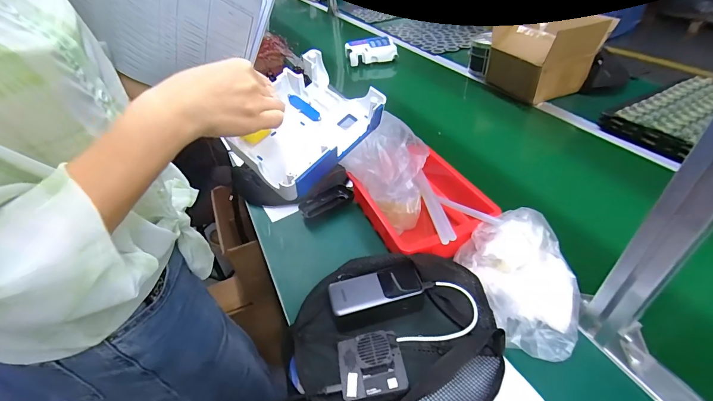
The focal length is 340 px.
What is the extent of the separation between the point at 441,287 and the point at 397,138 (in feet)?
0.79

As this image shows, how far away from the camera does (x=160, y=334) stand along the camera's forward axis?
1.415 ft

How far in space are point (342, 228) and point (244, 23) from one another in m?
0.40

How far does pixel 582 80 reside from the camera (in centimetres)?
94.5

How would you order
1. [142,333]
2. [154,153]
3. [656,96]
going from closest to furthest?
[154,153]
[142,333]
[656,96]

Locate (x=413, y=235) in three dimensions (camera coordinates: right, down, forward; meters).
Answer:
(0.103, 0.063, 0.611)

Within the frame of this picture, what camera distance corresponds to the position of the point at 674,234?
1.023 feet

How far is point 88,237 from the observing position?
0.26 m

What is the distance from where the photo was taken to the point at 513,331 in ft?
1.49

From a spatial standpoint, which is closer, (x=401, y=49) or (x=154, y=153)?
(x=154, y=153)

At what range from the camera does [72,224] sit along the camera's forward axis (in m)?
0.25

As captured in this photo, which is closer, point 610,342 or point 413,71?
point 610,342

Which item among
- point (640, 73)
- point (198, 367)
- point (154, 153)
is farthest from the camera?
point (640, 73)

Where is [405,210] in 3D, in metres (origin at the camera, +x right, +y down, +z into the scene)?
(0.082, 0.017, 0.568)

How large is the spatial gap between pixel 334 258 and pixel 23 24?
47.7 centimetres

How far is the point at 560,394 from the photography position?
0.40m

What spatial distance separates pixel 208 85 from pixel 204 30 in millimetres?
118

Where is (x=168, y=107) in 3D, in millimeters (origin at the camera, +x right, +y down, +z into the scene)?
(-157, -78, 283)

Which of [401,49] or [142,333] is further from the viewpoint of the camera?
[401,49]

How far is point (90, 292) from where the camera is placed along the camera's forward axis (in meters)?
0.28

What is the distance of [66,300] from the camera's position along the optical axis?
0.27 metres

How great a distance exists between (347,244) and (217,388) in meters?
0.32

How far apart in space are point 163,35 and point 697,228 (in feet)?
1.85
